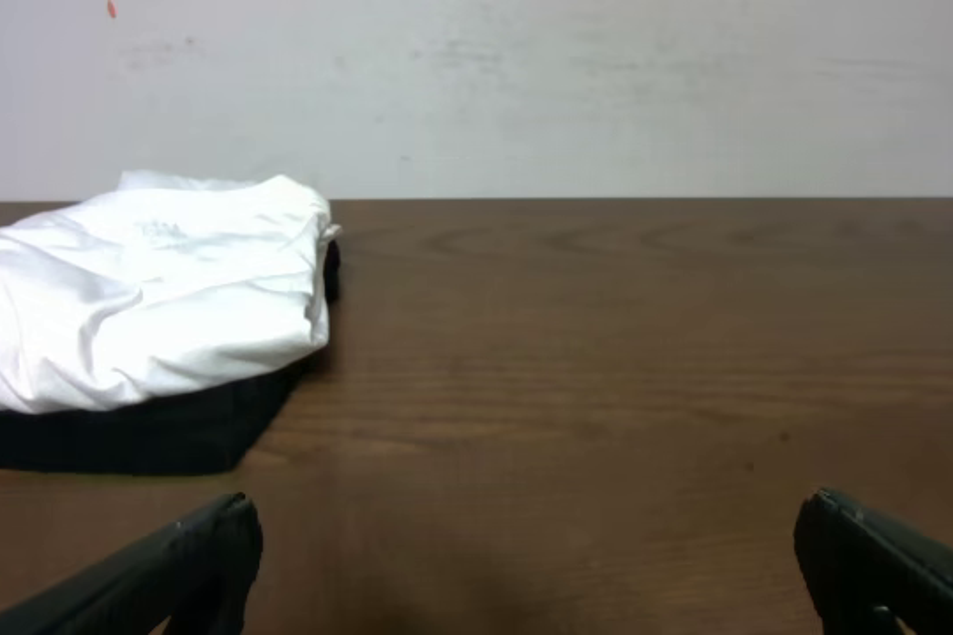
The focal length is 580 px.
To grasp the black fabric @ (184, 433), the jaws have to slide left.
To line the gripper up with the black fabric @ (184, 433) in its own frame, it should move 18 centimetres to the left and 11 centimetres down.
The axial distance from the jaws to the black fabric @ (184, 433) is 17 centimetres.
